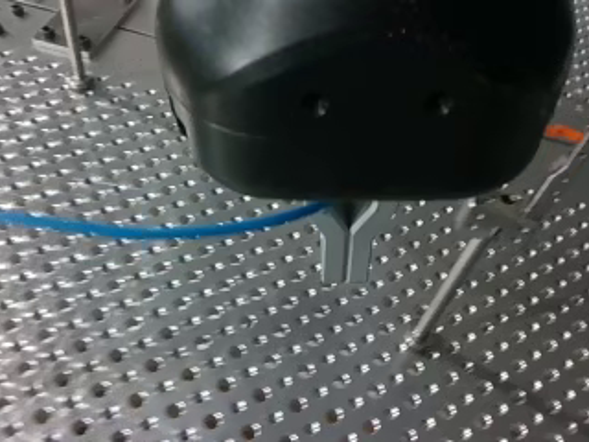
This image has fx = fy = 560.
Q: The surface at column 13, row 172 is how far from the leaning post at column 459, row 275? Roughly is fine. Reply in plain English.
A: Straight-line distance, the leaning post at column 459, row 275 to the surface at column 13, row 172: 292 millimeters.
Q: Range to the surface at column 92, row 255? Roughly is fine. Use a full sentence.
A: Relative to the camera, the surface at column 92, row 255 sits at a depth of 340 millimeters.
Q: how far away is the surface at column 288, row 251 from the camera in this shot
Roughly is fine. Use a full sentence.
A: In camera coordinates, the surface at column 288, row 251 has a depth of 359 millimeters.
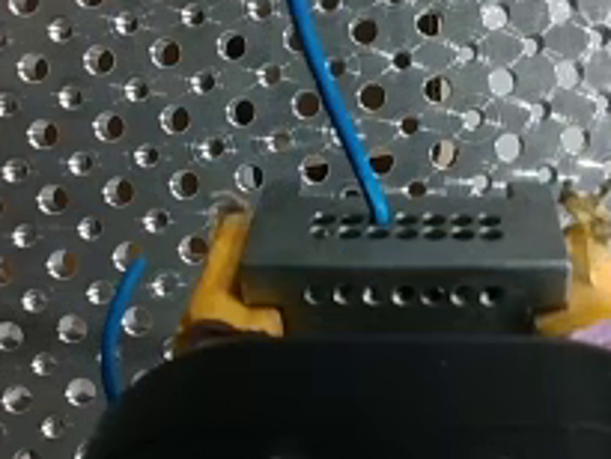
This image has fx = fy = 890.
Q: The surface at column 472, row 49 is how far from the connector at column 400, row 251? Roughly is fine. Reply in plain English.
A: Straight-line distance, the connector at column 400, row 251 to the surface at column 472, row 49: 177 millimeters.
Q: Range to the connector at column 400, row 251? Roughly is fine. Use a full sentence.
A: Relative to the camera, the connector at column 400, row 251 sits at a depth of 119 millimeters.
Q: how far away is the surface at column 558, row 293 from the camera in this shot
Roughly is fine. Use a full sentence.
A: In camera coordinates, the surface at column 558, row 293 has a depth of 117 millimeters.
